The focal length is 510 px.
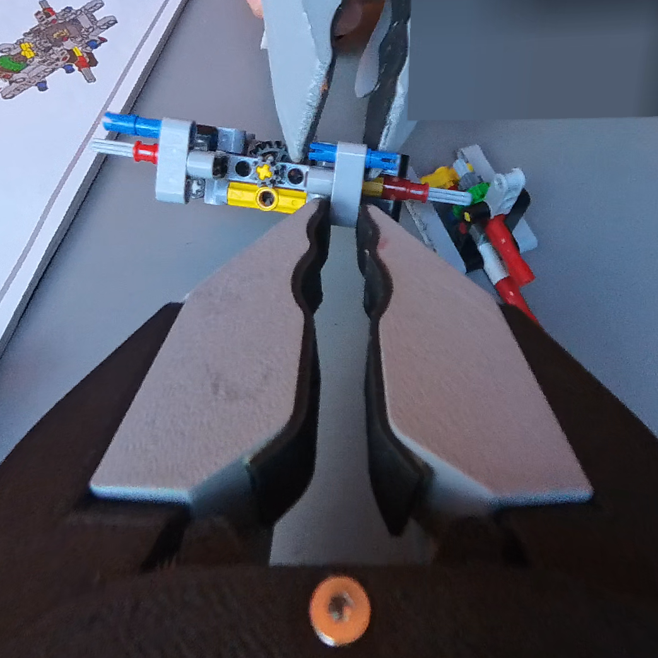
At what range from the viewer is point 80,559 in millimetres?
63

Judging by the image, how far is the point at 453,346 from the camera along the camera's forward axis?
87 mm

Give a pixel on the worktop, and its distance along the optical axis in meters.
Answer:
[133,260], 0.196 meters

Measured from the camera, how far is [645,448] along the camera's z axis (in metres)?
0.071

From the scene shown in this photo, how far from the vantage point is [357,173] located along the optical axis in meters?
0.134

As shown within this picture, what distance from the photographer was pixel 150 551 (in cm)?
6.4

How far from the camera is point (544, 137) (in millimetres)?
236

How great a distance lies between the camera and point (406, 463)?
7.2cm

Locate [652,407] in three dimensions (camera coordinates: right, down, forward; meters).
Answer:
(0.117, 0.026, 0.185)

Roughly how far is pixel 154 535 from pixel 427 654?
0.033 metres

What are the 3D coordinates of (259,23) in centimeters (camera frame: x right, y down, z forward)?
(-3.8, -16.9, 25.8)

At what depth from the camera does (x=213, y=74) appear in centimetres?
24.0

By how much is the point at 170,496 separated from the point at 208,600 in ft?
0.054
